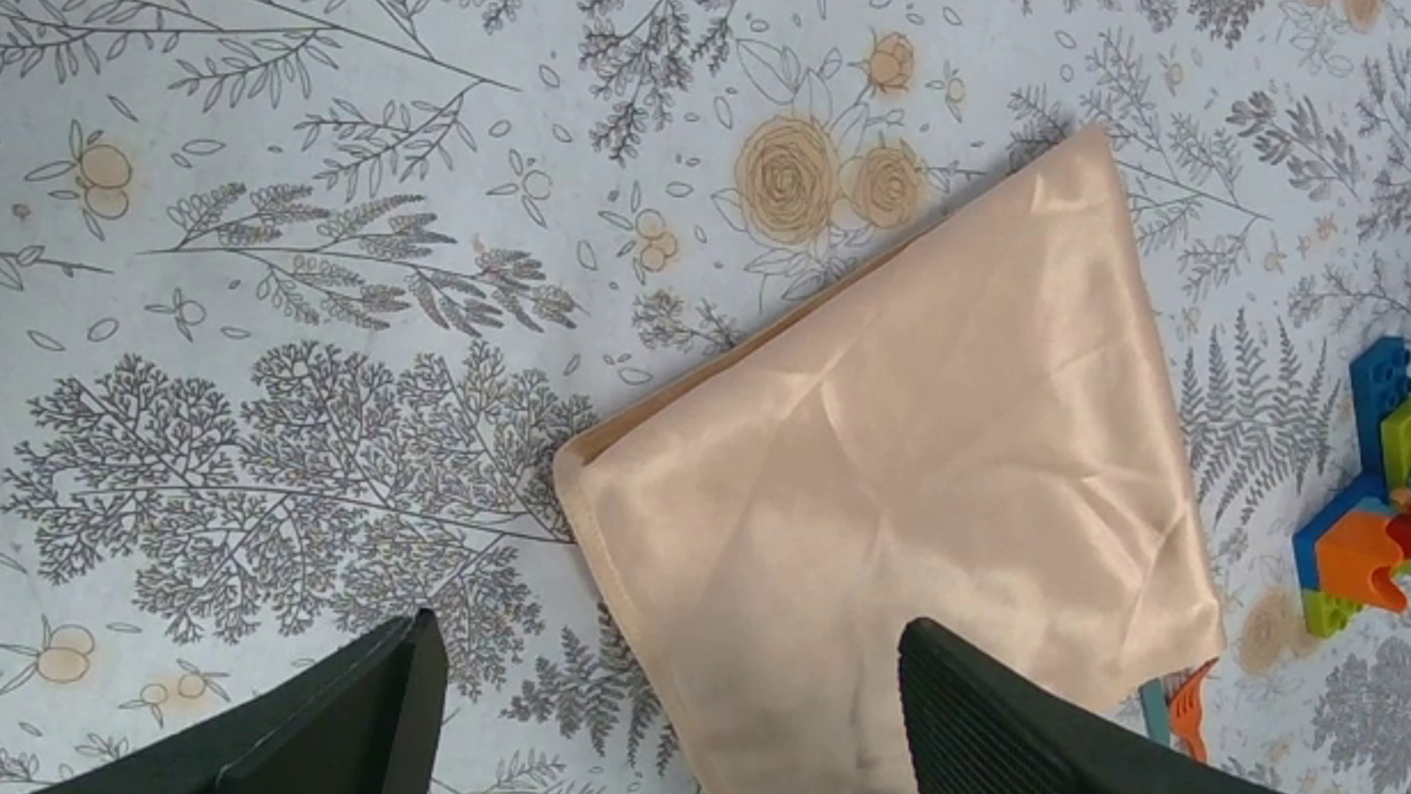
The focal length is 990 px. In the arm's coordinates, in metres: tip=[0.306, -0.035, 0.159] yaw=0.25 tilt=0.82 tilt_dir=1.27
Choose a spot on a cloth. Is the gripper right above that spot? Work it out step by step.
Cloth: at (914, 464)
Spot straight below the gripper: (413, 479)
Error right in the image ≈ 0.179 m
Error up in the image ≈ -0.009 m
Image right, in the arm's axes = (cos(yaw), sin(yaw)) = (cos(0.25), sin(0.25)) = (0.969, 0.247)
Image up, in the arm's axes = (-sin(yaw), cos(yaw)) = (-0.247, 0.969)
Move = error right * image right + error up * image up = 0.179 * (0.969, 0.247) + (-0.009) * (-0.247, 0.969) = (0.176, 0.035) m
Goal = tip + move = (0.306, -0.035) + (0.176, 0.035) = (0.482, 0.000) m
Length of the move = sqrt(0.176^2 + 0.035^2) = 0.179 m
Lined up (within 0.02 m)? 0.179 >= 0.02, so no
